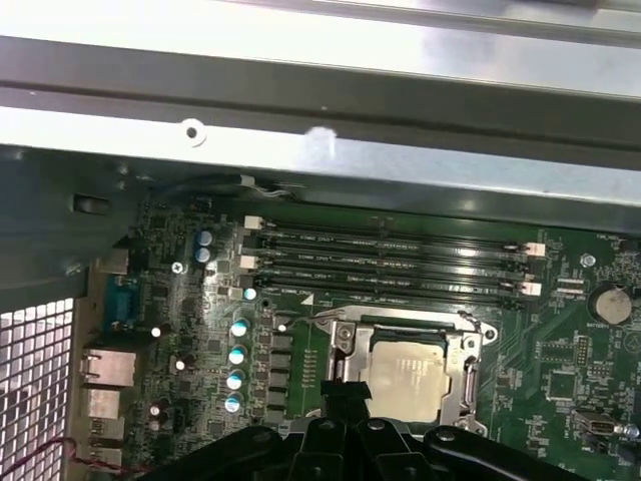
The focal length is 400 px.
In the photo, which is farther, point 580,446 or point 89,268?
point 580,446

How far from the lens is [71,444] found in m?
0.187

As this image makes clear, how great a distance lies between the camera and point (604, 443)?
220mm

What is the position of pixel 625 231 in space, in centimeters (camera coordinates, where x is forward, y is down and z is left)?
(21.9, -0.8, -17.0)

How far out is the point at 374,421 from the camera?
0.116 meters

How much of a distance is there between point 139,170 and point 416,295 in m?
0.153

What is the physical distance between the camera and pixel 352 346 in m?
0.219

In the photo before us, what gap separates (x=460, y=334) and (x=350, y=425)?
11.8cm

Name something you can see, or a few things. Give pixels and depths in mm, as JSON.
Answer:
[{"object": "cpu", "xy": [409, 373], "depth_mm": 216}]

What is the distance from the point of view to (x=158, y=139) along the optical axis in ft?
0.232

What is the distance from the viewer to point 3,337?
0.142m

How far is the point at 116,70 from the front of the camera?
0.070 m

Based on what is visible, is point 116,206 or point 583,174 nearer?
point 583,174

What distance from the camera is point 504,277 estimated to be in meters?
0.221

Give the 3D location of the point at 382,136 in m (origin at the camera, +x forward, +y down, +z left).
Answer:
(0.072, -0.020, -0.011)

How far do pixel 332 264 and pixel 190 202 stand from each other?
0.086 m

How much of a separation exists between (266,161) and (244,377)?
0.178m
